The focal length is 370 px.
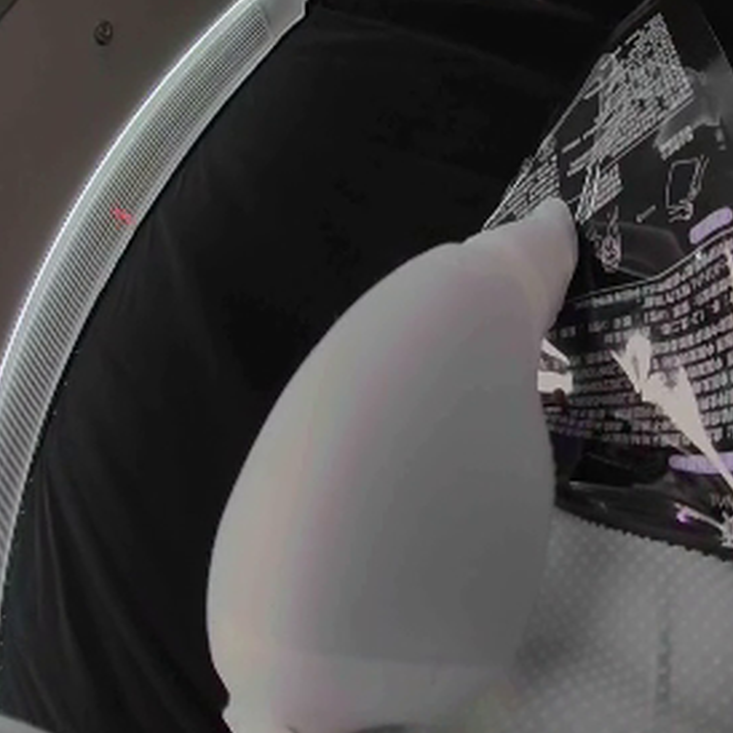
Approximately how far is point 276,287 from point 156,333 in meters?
0.402

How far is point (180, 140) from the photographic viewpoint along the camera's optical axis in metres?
1.176

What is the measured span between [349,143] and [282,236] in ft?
0.955

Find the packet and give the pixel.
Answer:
[667,284]

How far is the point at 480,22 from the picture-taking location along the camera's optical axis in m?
0.968

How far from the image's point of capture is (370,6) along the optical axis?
3.854 ft

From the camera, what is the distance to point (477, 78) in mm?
906

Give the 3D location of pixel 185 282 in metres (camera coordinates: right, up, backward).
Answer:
(-0.527, 0.177, -0.999)

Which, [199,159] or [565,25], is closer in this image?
[565,25]

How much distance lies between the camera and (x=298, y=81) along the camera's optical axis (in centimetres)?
115.8

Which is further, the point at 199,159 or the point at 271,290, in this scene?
the point at 199,159

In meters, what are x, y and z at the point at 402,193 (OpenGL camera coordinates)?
(0.080, 0.339, -0.851)

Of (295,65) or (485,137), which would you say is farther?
(295,65)

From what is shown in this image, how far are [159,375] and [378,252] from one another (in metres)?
0.642

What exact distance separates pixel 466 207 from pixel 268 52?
43.56 inches

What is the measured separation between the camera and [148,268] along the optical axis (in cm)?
107.5

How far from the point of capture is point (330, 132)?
1.011 meters

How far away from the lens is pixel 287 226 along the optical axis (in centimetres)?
93.9
